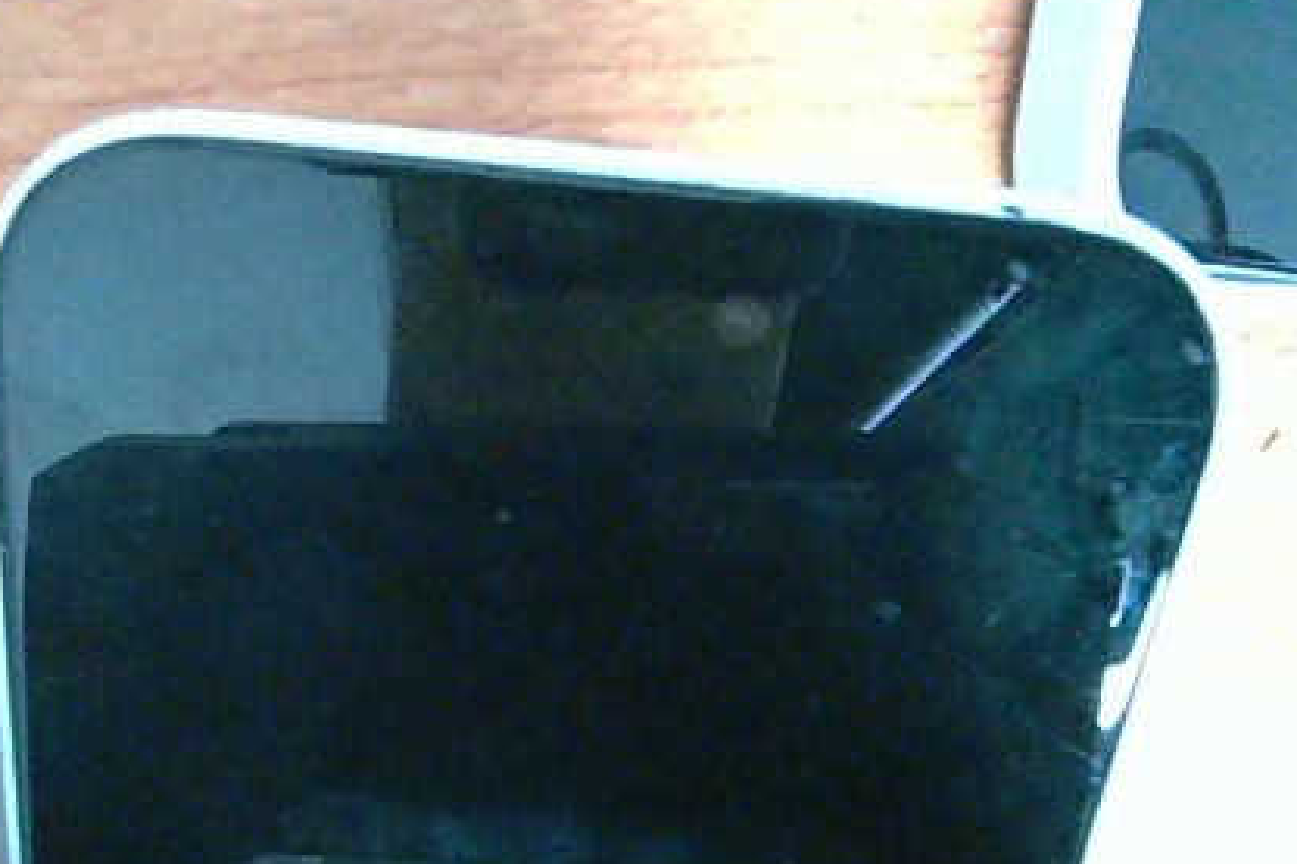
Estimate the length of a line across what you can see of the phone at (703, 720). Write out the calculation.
Physical size ≈ 7.0 cm
Edge pixels: (1, 720), (1117, 720)
Apparent size = 1117 - 1 = 1116 px
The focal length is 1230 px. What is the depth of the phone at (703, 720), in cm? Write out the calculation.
Distance from the camera = focal length · physical size / apparent size = 1230 · 7.0 / 1116 = 7.7 cm
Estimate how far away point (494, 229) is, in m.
0.064
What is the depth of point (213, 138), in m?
0.065
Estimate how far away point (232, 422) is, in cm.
7.0
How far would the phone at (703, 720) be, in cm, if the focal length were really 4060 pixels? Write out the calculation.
Distance from the camera = focal length · physical size / apparent size = 4060 · 7.0 / 1116 = 25.5 cm
